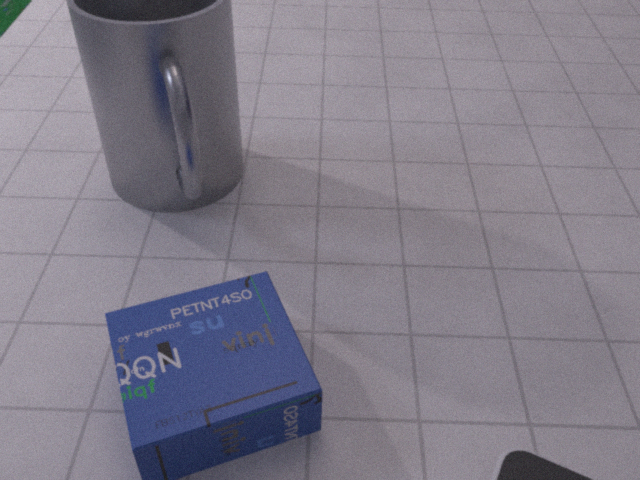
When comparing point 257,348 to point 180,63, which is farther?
point 180,63

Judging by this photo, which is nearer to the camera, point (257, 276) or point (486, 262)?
point (257, 276)

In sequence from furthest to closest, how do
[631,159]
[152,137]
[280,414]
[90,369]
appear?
[631,159], [152,137], [90,369], [280,414]

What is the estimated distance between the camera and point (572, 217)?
1.226 ft

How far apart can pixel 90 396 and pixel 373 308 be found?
0.442ft

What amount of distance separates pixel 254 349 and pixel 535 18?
0.443 meters

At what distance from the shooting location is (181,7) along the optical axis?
36.6 cm

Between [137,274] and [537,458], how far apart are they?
0.675ft

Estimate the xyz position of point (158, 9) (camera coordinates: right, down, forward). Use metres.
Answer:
(-0.091, -0.129, 0.367)

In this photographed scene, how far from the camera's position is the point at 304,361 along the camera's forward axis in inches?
10.20

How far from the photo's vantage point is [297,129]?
435 mm

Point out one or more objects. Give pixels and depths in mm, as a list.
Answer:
- box (211, 377): 253 mm

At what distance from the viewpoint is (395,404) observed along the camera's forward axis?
0.919 ft

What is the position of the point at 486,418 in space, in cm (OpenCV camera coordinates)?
(7.0, 7.5, 27.6)

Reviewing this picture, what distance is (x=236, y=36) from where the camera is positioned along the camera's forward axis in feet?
1.749

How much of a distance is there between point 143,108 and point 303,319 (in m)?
0.131

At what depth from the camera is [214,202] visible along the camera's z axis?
1.236 ft

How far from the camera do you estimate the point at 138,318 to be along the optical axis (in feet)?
0.898
